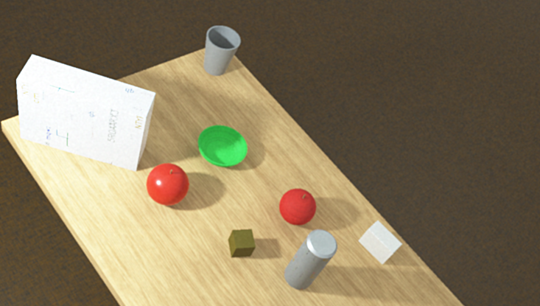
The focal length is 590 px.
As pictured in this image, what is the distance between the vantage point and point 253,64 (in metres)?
2.283

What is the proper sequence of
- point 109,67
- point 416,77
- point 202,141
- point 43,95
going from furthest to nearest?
point 416,77
point 109,67
point 202,141
point 43,95

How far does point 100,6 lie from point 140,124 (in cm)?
140.9

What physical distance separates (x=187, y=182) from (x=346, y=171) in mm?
1122

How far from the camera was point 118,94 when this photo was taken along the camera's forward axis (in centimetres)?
99.4

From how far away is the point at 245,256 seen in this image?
1059 millimetres

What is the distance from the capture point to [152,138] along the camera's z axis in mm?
1158

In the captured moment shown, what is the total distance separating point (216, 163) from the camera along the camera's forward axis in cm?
113.0

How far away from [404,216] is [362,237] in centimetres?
95.6

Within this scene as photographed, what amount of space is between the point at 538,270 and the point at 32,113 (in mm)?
1788

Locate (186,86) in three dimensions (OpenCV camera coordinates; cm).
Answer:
(-18.0, -14.3, 126.4)

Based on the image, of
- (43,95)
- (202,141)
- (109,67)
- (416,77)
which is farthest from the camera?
(416,77)

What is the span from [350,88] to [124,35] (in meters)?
0.903

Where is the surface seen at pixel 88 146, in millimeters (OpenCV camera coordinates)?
(-329, -12, 1063)

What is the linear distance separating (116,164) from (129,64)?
108.6 centimetres

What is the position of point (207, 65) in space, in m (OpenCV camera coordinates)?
(-0.138, -0.192, 1.291)

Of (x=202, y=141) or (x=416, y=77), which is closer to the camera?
(x=202, y=141)

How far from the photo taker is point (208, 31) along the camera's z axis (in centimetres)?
125.1

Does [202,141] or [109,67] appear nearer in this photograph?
[202,141]

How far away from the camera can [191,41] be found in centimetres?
226.2

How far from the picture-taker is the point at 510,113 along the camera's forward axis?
2.556 meters

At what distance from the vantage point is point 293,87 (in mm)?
2272

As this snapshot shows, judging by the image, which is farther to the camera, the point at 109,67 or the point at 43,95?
the point at 109,67
